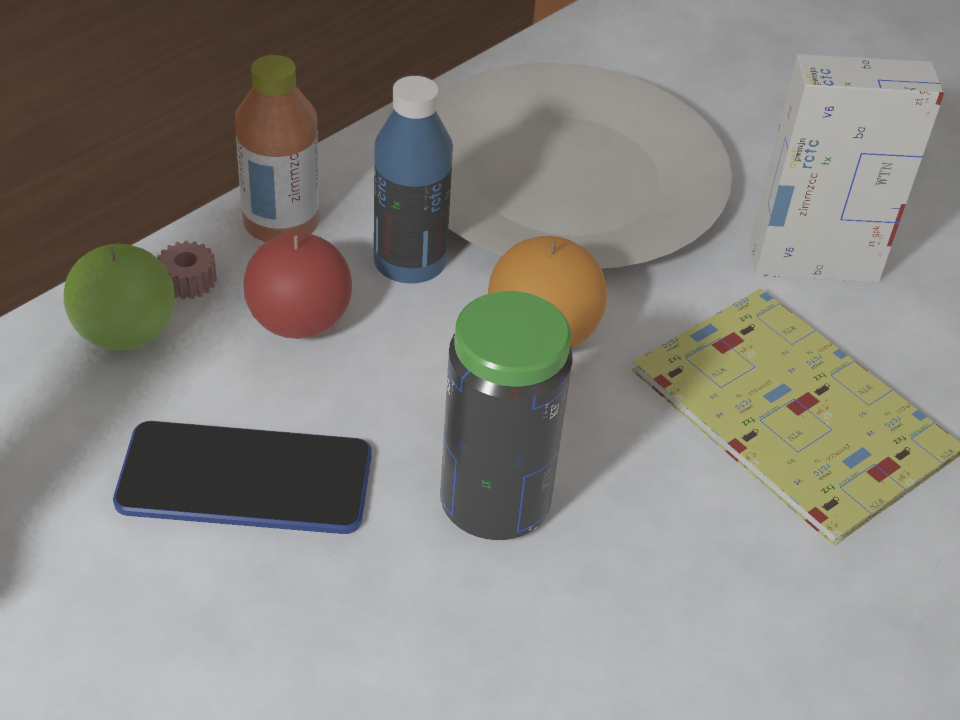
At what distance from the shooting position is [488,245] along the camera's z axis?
3.496 feet

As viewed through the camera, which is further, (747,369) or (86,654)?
(747,369)

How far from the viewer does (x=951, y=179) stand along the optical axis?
1184 mm

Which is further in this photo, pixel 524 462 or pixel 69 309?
pixel 69 309

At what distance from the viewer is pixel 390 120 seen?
38.74 inches

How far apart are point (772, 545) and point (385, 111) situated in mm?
505

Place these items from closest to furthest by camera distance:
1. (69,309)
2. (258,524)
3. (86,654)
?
(86,654)
(258,524)
(69,309)

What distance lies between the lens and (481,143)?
1174 mm

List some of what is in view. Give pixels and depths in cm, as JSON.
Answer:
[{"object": "bottle", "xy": [277, 153], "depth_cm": 102.2}, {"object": "box", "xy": [843, 166], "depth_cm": 101.3}]

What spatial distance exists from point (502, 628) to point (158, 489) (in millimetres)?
231

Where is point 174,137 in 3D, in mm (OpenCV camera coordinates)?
(-329, -239, 1571)

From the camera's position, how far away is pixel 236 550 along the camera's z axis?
2.905ft

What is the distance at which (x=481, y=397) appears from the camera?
80.9 centimetres

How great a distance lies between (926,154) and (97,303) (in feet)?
2.235

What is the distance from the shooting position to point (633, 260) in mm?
1063

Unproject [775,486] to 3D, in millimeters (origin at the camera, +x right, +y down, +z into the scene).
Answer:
(190, 81, 939)

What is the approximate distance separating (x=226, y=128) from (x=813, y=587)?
96.5 cm

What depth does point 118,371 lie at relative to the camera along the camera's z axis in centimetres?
98.3
